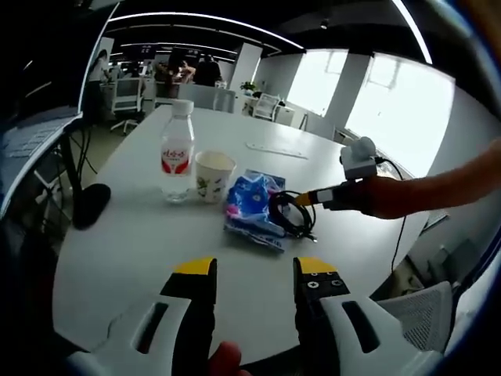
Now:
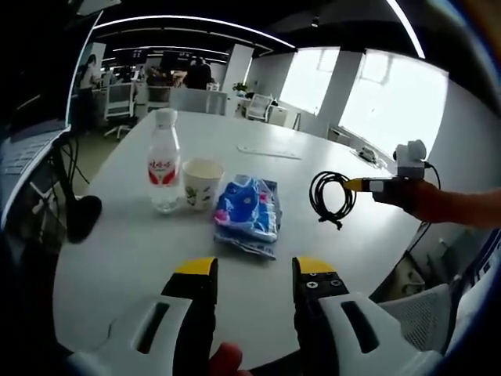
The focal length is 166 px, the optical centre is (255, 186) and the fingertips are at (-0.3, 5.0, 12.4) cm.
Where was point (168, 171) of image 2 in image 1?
[182, 160]
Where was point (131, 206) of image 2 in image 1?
[141, 195]
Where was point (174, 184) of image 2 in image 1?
[187, 174]
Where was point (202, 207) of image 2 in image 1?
[212, 198]
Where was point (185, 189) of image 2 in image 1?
[197, 180]
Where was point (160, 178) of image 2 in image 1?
[173, 167]
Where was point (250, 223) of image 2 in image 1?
[260, 215]
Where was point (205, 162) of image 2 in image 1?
[217, 154]
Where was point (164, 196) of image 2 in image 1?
[175, 186]
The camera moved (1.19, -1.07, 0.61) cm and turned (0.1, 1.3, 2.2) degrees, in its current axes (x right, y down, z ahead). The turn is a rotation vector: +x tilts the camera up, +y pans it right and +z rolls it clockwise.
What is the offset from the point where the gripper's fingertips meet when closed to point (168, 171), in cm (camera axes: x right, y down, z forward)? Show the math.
Match in image 1: (182, 160)
Lens distortion: small
With the camera's turn undone = (182, 160) rotated by (-0.1, -1.3, -2.2) degrees = (177, 163)
Parallax in x = 177 − 168 = 9 px, too small to triangulate
Estimated depth ≈ 22.1 cm
Right of the camera ≈ -12.8 cm
Down from the camera ≈ -2.3 cm
From the fingertips = (right, down, depth) − fingertips = (-12.8, -2.3, 22.1) − (-0.3, 5.0, 12.4) = (-12.5, -7.3, 9.7) cm
Between the fingers? no
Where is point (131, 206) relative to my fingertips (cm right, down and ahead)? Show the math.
Match in image 1: (141, 195)
Lens distortion: too large to triangulate
Estimated depth ≈ 24.5 cm
Right of the camera ≈ -23.1 cm
Down from the camera ≈ 3.7 cm
From the fingertips = (right, down, depth) − fingertips = (-23.1, 3.7, 24.5) − (-0.3, 5.0, 12.4) = (-22.8, -1.3, 12.1) cm
Between the fingers? no
